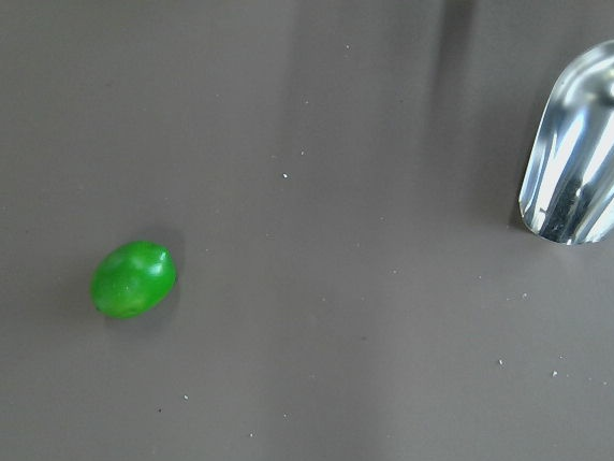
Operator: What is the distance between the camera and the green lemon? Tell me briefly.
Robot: Around 37.4 cm.
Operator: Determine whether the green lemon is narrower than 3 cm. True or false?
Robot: false
